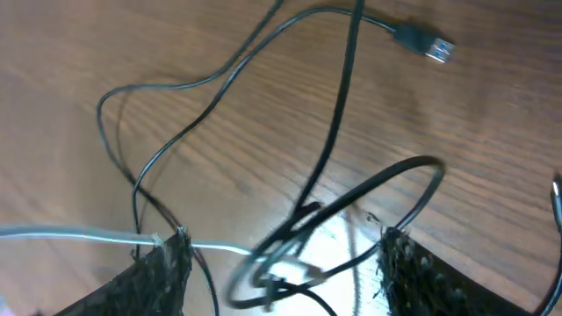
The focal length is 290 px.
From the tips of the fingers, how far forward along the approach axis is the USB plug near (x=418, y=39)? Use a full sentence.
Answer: The fingertips would draw level with the USB plug near (x=418, y=39) after a forward move of 0.150 m.
